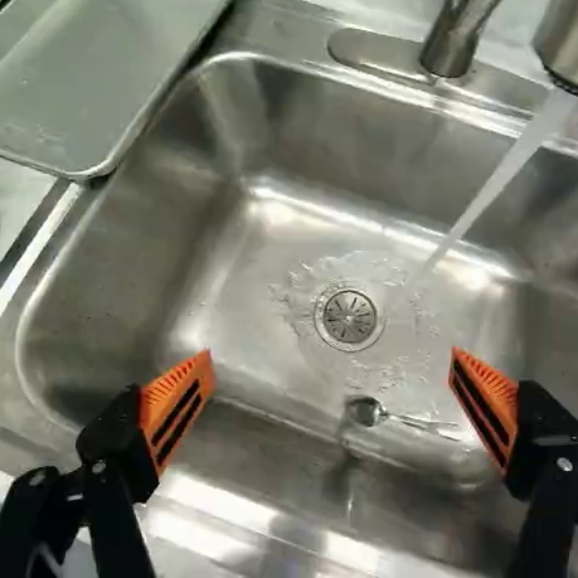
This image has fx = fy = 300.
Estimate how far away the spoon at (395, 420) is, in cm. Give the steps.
True span ≈ 16.8 cm
Opposite edges: (346, 405), (458, 440)
Span in the image = √((458 - 346)² + (440 - 405)²) = 117 px
Distance = focal length · true span / span in the image = 300 · 16.8 / 117 = 43.1 cm
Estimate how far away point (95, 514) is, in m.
0.090
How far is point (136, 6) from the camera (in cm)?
35.6
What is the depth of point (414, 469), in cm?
42.7
